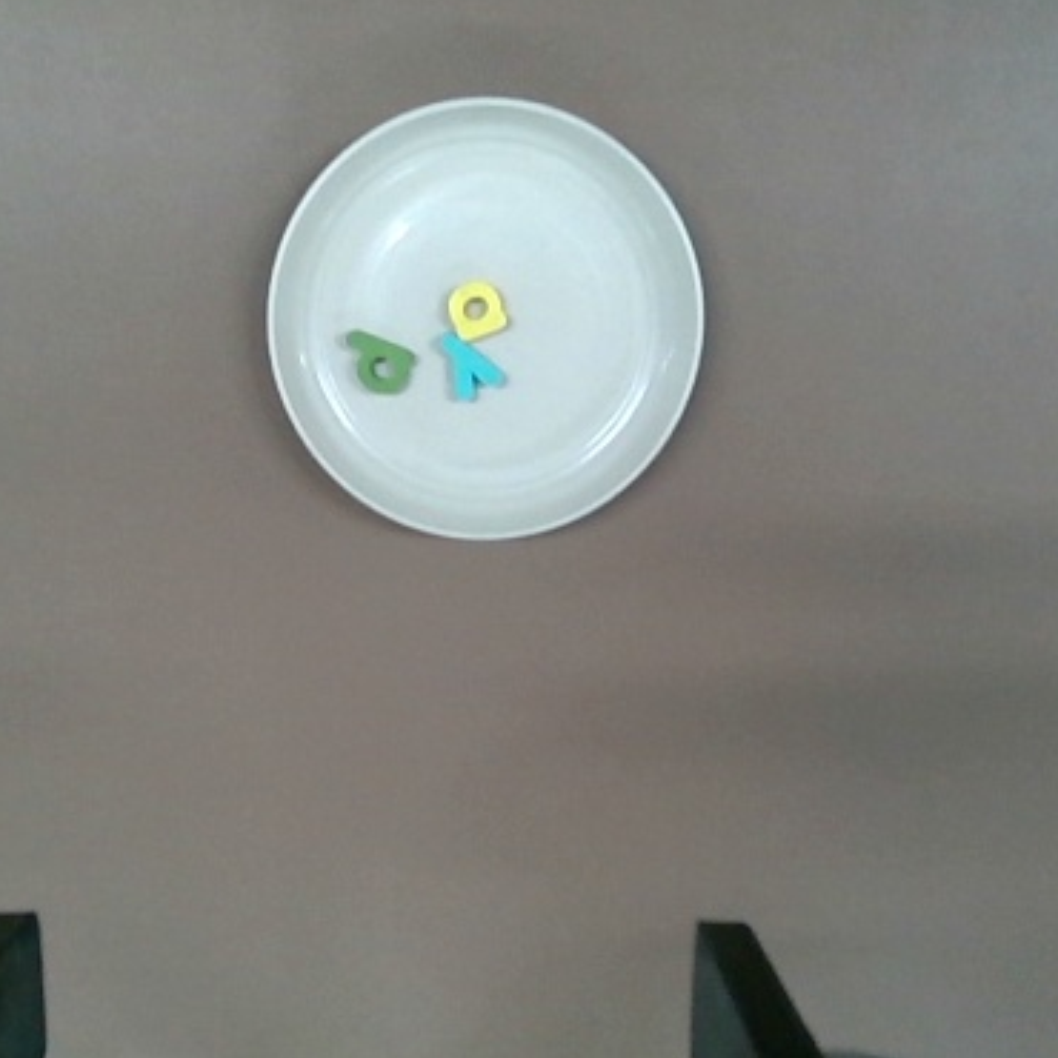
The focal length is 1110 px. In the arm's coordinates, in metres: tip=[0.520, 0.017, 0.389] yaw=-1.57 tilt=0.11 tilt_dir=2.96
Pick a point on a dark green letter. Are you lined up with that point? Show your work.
Dark green letter: pixel (376, 361)
Where the gripper would land: (435, 490)
Error right in the image ≈ -0.027 m
Error up in the image ≈ 0.062 m
Image right, in the arm's axes = (cos(yaw), sin(yaw)) = (cos(-1.57), sin(-1.57)) = (0.001, -1.000)
Image up, in the arm's axes = (-sin(yaw), cos(yaw)) = (1.000, 0.001)
Move = error right * image right + error up * image up = -0.027 * (0.001, -1.000) + 0.062 * (1.000, 0.001) = (0.062, 0.027) m
Goal = tip + move = (0.520, 0.017) + (0.062, 0.027) = (0.582, 0.044) m
Length of the move = sqrt(0.062^2 + 0.027^2) = 0.068 m
Lined up (within 0.02 m)? 0.068 >= 0.02, so no
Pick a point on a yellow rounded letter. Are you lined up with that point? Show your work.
Yellow rounded letter: pixel (476, 313)
Where the gripper would land: (435, 490)
Error right in the image ≈ 0.020 m
Error up in the image ≈ 0.083 m
Image right, in the arm's axes = (cos(yaw), sin(yaw)) = (cos(-1.57), sin(-1.57)) = (0.001, -1.000)
Image up, in the arm's axes = (-sin(yaw), cos(yaw)) = (1.000, 0.001)
Move = error right * image right + error up * image up = 0.020 * (0.001, -1.000) + 0.083 * (1.000, 0.001) = (0.083, -0.020) m
Goal = tip + move = (0.520, 0.017) + (0.083, -0.020) = (0.603, -0.003) m
Length of the move = sqrt(0.083^2 + (-0.020)^2) = 0.085 m
Lined up (within 0.02 m)? 0.085 >= 0.02, so no
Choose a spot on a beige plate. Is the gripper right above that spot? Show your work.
Beige plate: pixel (593, 218)
Where the gripper would land: (435, 490)
Error right in the image ≈ 0.075 m
Error up in the image ≈ 0.125 m
Image right, in the arm's axes = (cos(yaw), sin(yaw)) = (cos(-1.57), sin(-1.57)) = (0.001, -1.000)
Image up, in the arm's axes = (-sin(yaw), cos(yaw)) = (1.000, 0.001)
Move = error right * image right + error up * image up = 0.075 * (0.001, -1.000) + 0.125 * (1.000, 0.001) = (0.125, -0.075) m
Goal = tip + move = (0.520, 0.017) + (0.125, -0.075) = (0.645, -0.058) m
Length of the move = sqrt(0.125^2 + (-0.075)^2) = 0.146 m
Lined up (within 0.02 m)? 0.146 >= 0.02, so no
